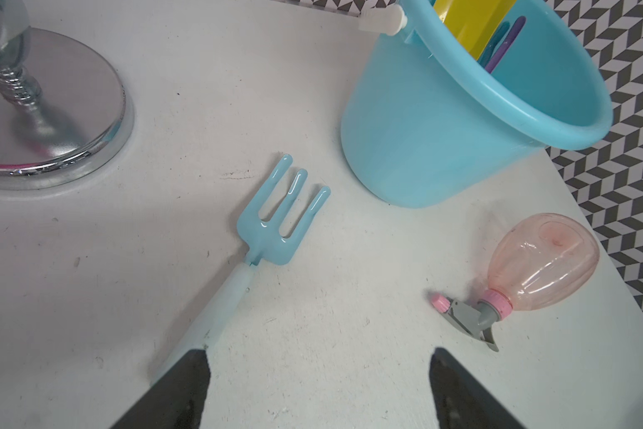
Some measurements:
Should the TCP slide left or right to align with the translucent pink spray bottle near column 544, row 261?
Right
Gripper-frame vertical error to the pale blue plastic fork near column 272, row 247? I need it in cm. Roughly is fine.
8 centimetres down
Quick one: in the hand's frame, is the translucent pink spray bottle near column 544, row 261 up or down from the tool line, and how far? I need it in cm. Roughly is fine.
12 centimetres down
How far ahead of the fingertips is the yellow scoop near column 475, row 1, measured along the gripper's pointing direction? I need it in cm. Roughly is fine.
28 centimetres
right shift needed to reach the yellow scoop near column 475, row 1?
Yes
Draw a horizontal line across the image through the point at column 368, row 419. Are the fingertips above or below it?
Above
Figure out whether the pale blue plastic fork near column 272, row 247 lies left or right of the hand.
Left
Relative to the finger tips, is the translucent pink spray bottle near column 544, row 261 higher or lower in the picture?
Higher
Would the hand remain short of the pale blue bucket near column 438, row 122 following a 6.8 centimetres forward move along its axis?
Yes
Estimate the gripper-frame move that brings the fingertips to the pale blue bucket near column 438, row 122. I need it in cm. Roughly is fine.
11 centimetres to the right, 3 centimetres up, 16 centimetres forward
